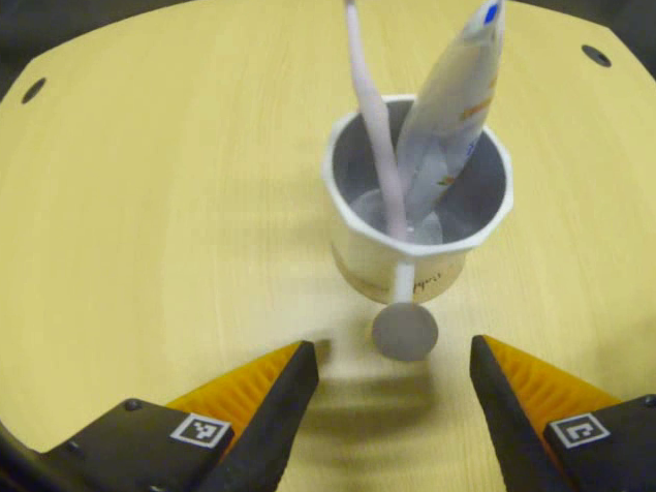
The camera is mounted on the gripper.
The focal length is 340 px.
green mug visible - no
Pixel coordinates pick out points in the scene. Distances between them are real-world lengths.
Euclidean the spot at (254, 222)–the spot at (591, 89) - 46.4cm
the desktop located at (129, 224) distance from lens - 26.0cm
